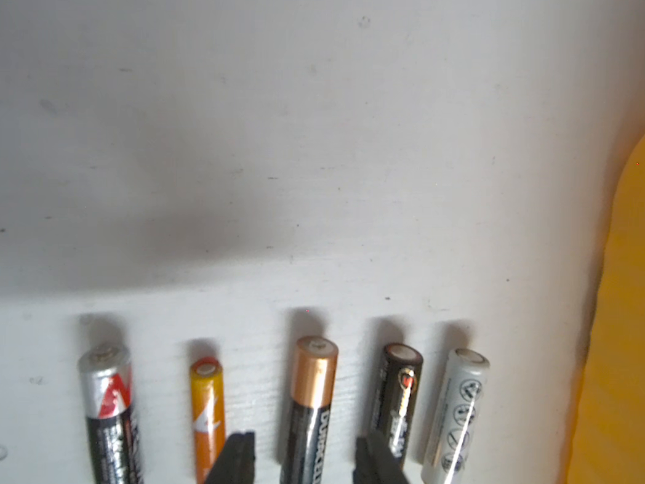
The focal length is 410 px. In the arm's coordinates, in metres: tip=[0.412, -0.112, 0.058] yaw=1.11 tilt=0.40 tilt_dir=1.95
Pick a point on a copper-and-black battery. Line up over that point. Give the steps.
Copper-and-black battery: at (312, 410)
Where the gripper would land: (272, 355)
Offset right in the image ≈ 0.010 m
Offset up in the image ≈ -0.012 m
Image right, in the arm's axes = (cos(yaw), sin(yaw)) = (cos(1.11), sin(1.11)) = (0.445, 0.896)
Image up, in the arm's axes = (-sin(yaw), cos(yaw)) = (-0.896, 0.445)
Move = offset right × image right + offset up × image up = 0.010 × (0.445, 0.896) + (-0.012) × (-0.896, 0.445) = (0.015, 0.004) m
Goal = tip + move = (0.412, -0.112) + (0.015, 0.004) = (0.427, -0.108) m
Length of the move = √(0.015² + 0.004²) = 0.016 m
Lined up before the move (within 0.02 m)? 0.016 < 0.02, so yes
